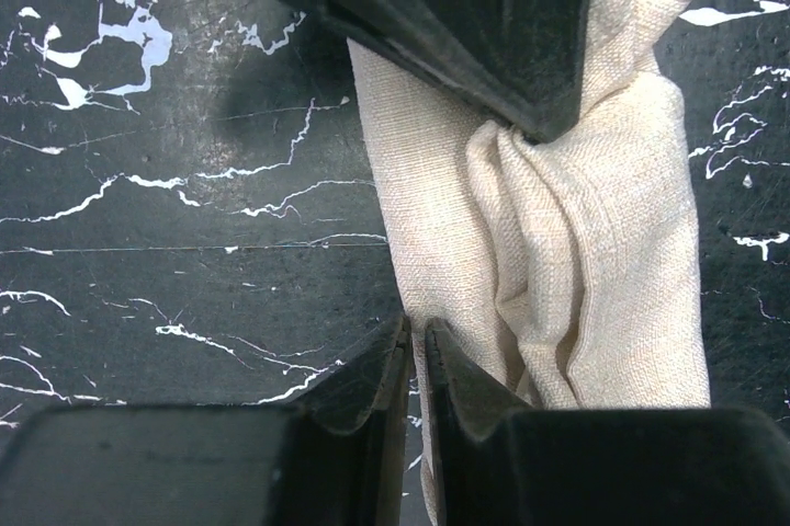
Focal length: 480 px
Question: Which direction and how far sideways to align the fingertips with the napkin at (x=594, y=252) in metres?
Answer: Roughly 0.043 m right.

